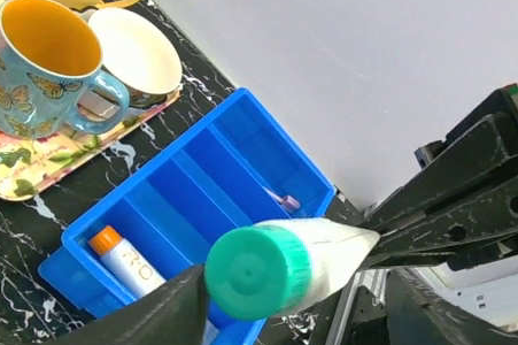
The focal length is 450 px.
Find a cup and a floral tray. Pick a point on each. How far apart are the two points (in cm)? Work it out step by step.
Cup: pixel (47, 55), depth ≈ 44.9 cm
Floral tray: pixel (14, 167), depth ≈ 43.9 cm
Difference across the image ≈ 11.7 cm
Depth difference = 44.9 − 43.9 = 1.0 cm
Distance = √(difference across the image² + depth difference²) = √(11.7² + 1.0²) = 11.7 cm
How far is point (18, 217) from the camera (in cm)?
42.6
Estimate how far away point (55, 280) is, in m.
0.41
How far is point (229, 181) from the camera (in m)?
0.61
